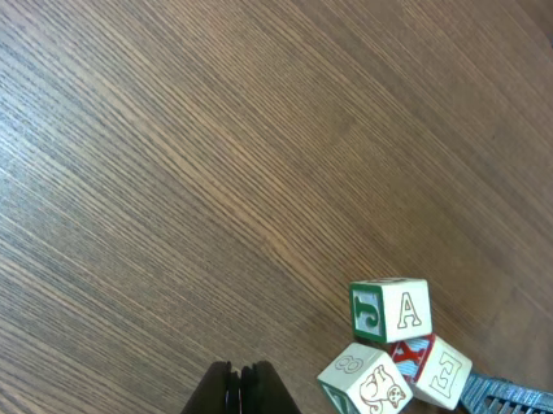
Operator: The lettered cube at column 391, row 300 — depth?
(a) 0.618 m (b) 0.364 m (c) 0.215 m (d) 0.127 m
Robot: (c)
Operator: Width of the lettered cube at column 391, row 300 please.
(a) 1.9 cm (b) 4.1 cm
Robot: (b)
